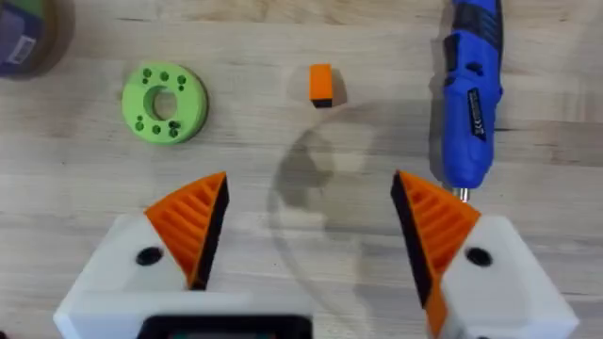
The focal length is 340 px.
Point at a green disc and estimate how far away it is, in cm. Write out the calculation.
Location: (157, 76)
Edges: (122, 103), (206, 103)
Size in pixels = 206 - 122 = 84 px
Real size ≈ 9.2 cm
Distance from the camera = focal length × real size / size in pixels = 340 × 9.2 / 84 = 37.2 cm
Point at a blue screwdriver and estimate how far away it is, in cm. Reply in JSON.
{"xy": [474, 41], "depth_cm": 32.5}
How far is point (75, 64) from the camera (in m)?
0.39
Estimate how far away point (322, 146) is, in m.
0.38
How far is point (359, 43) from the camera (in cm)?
36.9
